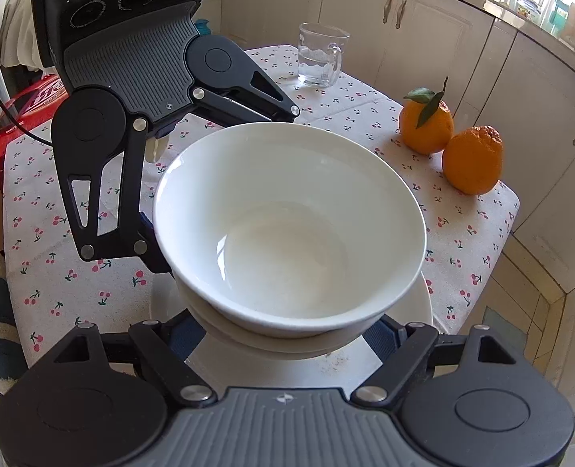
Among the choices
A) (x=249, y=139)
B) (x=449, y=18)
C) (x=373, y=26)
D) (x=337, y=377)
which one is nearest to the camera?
(x=249, y=139)

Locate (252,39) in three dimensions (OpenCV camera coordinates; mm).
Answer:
(-203, -1156, 1495)

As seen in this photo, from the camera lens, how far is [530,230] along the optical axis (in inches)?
33.90

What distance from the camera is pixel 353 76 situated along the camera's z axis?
117.0cm

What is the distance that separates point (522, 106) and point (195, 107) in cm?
104.4

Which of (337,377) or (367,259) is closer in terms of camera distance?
(367,259)

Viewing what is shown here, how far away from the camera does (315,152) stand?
0.457ft

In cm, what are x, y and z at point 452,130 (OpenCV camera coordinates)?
(21.4, -13.5, 32.7)

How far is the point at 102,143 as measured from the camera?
120mm

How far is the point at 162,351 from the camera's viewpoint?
0.073 meters

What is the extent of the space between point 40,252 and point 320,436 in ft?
0.958

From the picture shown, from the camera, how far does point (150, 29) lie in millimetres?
122

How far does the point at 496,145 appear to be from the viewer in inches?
10.64

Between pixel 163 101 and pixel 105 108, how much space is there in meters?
0.032

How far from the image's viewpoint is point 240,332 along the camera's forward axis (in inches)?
3.53

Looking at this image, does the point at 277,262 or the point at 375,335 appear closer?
the point at 375,335

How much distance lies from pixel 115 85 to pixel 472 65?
108.1cm

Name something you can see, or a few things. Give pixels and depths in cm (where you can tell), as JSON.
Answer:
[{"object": "red box", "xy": [8, 127]}, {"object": "glass mug", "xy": [321, 56]}, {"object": "cherry-print tablecloth", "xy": [75, 284], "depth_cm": 20.0}]
